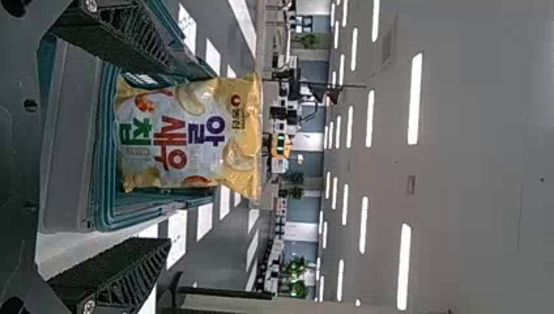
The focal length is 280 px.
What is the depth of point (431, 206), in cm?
336.6
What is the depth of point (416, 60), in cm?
404.6
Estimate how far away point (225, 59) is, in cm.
385.6
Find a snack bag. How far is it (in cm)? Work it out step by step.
Pixel: (190, 134)
Endpoints: (188, 84), (188, 186)
Apparent size = 186 - 84 = 102 px
Real size ≈ 15.0 cm
Distance from the camera = focal length · real size / apparent size = 280 · 15.0 / 102 = 41.2 cm
